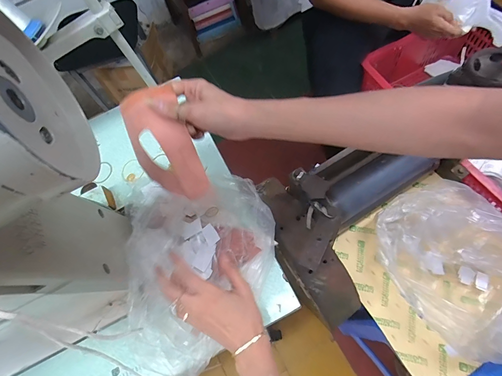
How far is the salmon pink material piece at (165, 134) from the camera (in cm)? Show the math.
Edges: (148, 87), (190, 199)
True size ≈ 15.2 cm
Apparent size = √((190 - 148)² + (199 - 87)²) = 120 px
Focal length ≈ 300 px
Depth = focal length · true size / apparent size = 300 · 15.2 / 120 = 38.0 cm
